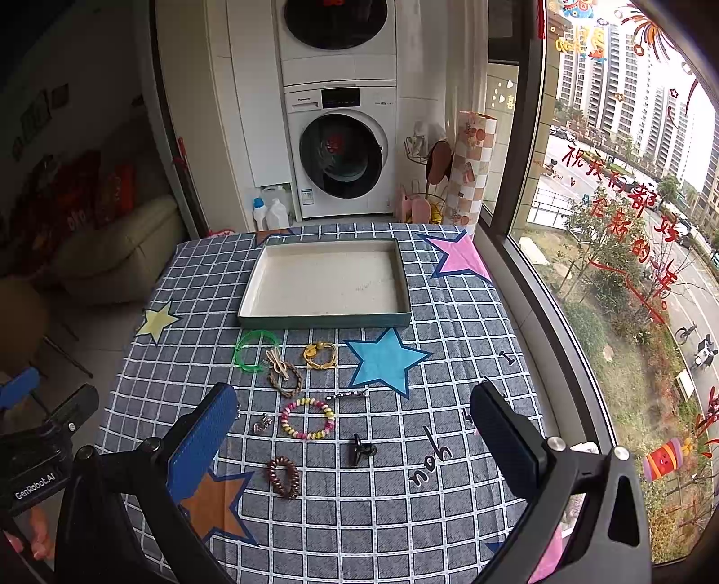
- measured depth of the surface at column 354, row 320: 44.1 cm
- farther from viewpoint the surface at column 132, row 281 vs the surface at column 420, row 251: the surface at column 132, row 281
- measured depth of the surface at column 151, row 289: 115.1 cm
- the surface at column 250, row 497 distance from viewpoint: 27.7 cm
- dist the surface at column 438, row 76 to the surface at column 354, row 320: 150.7 cm
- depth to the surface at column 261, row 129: 124.8 cm
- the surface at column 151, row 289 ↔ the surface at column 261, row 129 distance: 104.4 cm
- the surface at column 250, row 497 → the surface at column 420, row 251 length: 55.8 cm
